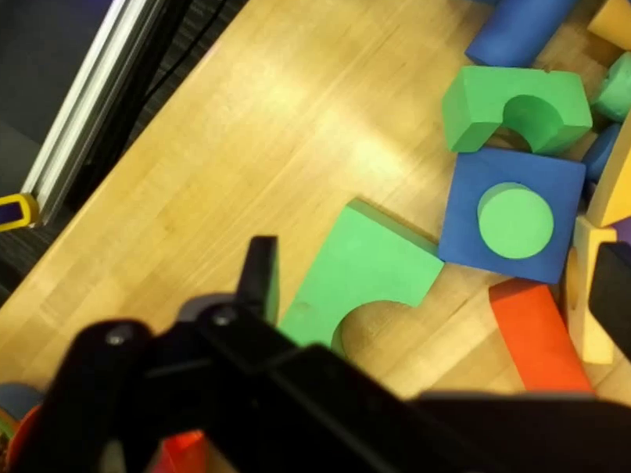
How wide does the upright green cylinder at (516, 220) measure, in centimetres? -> around 3.9 cm
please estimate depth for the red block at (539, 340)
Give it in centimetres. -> around 36.1 cm
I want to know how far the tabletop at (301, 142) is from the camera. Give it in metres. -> around 0.417 m
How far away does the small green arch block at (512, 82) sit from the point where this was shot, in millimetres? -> around 333 mm
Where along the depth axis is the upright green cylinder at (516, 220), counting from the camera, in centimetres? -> around 30.8 cm
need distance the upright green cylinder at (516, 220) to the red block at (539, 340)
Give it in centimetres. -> around 9.9 cm
